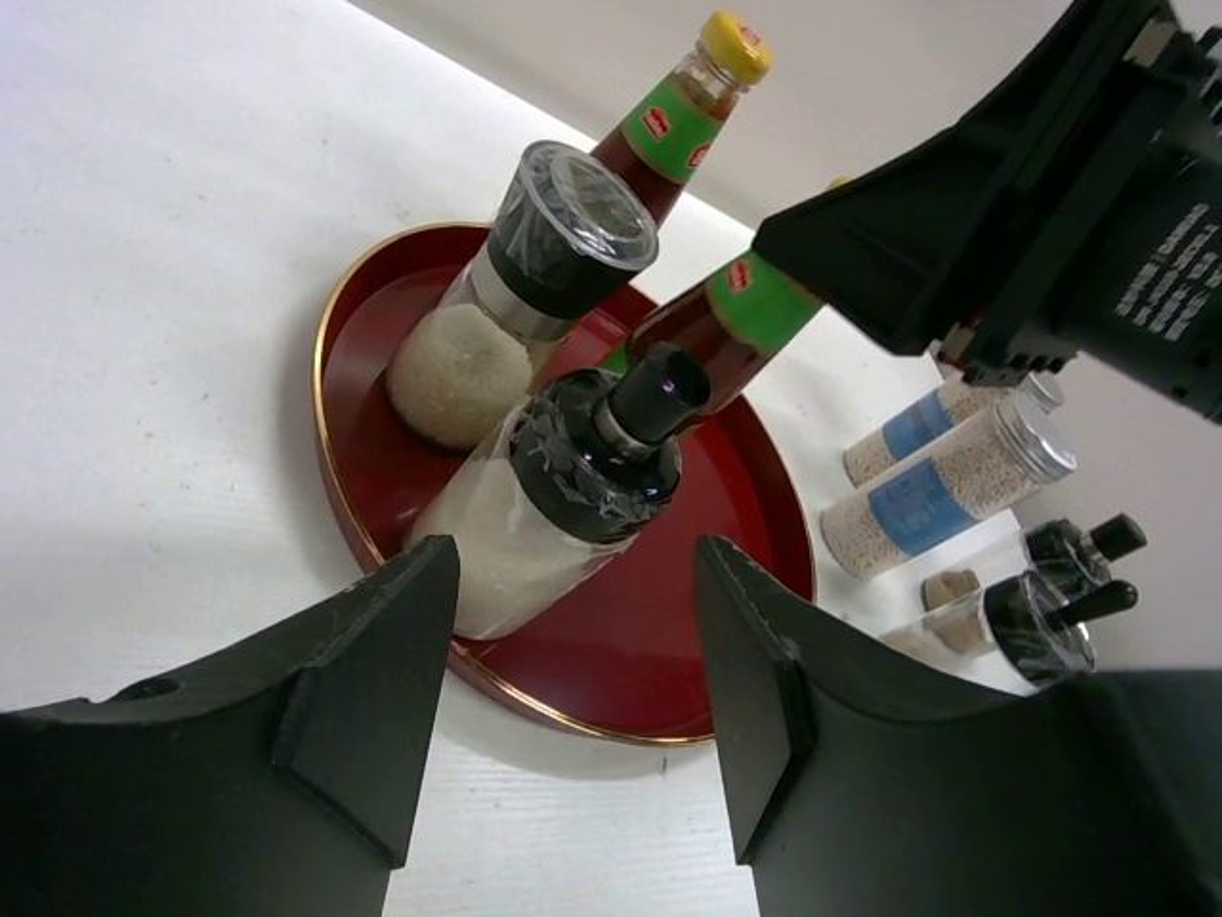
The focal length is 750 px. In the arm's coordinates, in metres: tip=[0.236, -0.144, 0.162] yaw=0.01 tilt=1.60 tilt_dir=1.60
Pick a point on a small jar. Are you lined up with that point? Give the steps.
Small jar: pixel (1007, 449)
Spot straight below the gripper: (306, 772)
Offset right in the picture ~ 0.307 m
Offset up in the picture ~ 0.206 m
Picture right, in the arm's axes = (cos(yaw), sin(yaw)) = (cos(0.01), sin(0.01)) = (1.000, 0.010)
Picture up, in the arm's axes = (-sin(yaw), cos(yaw)) = (-0.010, 1.000)
Move = offset right * picture right + offset up * picture up = 0.307 * (1.000, 0.010) + 0.206 * (-0.010, 1.000) = (0.305, 0.209) m
Target = tip + move = (0.236, -0.144) + (0.305, 0.209) = (0.541, 0.065) m
Distance to move = sqrt(0.305**2 + 0.209**2) = 0.370 m
Lined up (within 0.02 m)? 0.370 >= 0.02, so no
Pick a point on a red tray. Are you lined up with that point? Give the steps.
Red tray: pixel (608, 663)
Spot straight below the gripper: (306, 772)
Offset right in the picture ~ 0.118 m
Offset up in the picture ~ 0.071 m
Picture right, in the arm's axes = (cos(yaw), sin(yaw)) = (cos(0.01), sin(0.01)) = (1.000, 0.010)
Picture up, in the arm's axes = (-sin(yaw), cos(yaw)) = (-0.010, 1.000)
Move = offset right * picture right + offset up * picture up = 0.118 * (1.000, 0.010) + 0.071 * (-0.010, 1.000) = (0.117, 0.072) m
Target = tip + move = (0.236, -0.144) + (0.117, 0.072) = (0.353, -0.072) m
Distance to move = sqrt(0.117**2 + 0.072**2) = 0.137 m
Lined up (within 0.02 m)? 0.137 >= 0.02, so no
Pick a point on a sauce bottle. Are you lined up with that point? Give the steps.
Sauce bottle: pixel (655, 151)
Spot straight below the gripper: (306, 772)
Offset right in the picture ~ 0.044 m
Offset up in the picture ~ 0.243 m
Picture right, in the arm's axes = (cos(yaw), sin(yaw)) = (cos(0.01), sin(0.01)) = (1.000, 0.010)
Picture up, in the arm's axes = (-sin(yaw), cos(yaw)) = (-0.010, 1.000)
Move = offset right * picture right + offset up * picture up = 0.044 * (1.000, 0.010) + 0.243 * (-0.010, 1.000) = (0.042, 0.243) m
Target = tip + move = (0.236, -0.144) + (0.042, 0.243) = (0.278, 0.099) m
Distance to move = sqrt(0.042**2 + 0.243**2) = 0.247 m
Lined up (within 0.02 m)? 0.247 >= 0.02, so no
